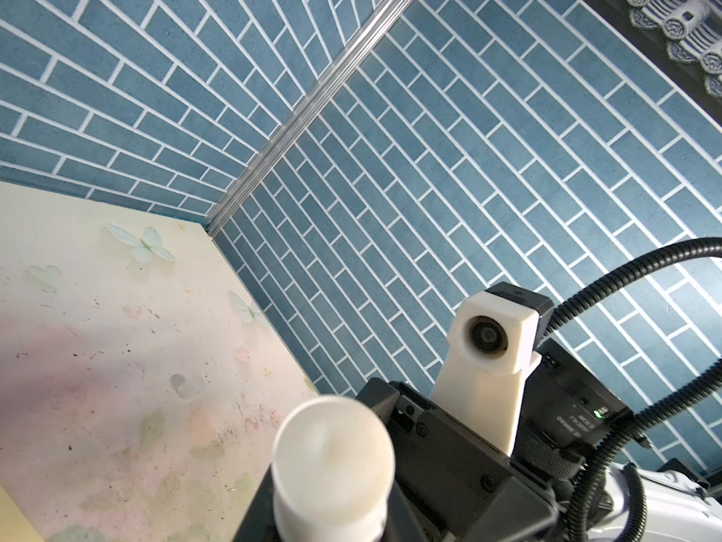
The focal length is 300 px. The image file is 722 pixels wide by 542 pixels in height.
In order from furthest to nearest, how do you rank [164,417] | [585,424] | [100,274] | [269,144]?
[269,144], [100,274], [164,417], [585,424]

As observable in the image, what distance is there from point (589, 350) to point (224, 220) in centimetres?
83.7

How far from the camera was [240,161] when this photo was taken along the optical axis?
27.38 inches

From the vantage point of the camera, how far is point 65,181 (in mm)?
438

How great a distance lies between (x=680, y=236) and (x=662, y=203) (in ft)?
0.200

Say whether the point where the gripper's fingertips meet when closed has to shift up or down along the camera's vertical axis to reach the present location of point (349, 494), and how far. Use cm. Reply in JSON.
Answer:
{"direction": "up", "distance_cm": 1.7}

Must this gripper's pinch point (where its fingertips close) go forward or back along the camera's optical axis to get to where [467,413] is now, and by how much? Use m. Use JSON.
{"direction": "forward", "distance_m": 0.065}

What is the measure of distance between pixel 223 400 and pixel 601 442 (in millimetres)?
434

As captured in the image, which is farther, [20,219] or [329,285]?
[329,285]

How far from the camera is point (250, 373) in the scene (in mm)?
517

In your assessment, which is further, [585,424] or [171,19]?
[171,19]

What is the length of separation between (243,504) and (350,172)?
0.613m

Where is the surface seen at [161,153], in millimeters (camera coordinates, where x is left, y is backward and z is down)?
(366, -529, -199)

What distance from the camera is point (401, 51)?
0.689 m

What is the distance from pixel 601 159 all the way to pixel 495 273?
0.251m

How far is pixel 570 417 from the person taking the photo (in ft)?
0.619

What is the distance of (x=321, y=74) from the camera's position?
693 mm

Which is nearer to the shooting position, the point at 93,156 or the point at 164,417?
the point at 164,417

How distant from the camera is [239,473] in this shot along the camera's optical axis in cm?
37.2

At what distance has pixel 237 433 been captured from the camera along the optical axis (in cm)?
41.0

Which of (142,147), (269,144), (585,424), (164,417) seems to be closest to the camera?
(585,424)

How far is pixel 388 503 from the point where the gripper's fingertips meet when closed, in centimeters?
2.6

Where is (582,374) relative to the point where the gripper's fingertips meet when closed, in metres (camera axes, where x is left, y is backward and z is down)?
(-0.141, -0.104, 0.000)

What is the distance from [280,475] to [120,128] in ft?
1.918

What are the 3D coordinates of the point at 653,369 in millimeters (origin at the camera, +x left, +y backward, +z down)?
(-518, -601, 167)

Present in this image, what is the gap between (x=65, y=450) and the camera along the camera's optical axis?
0.782 ft

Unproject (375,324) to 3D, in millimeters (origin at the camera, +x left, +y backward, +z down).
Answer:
(-27, -698, 117)
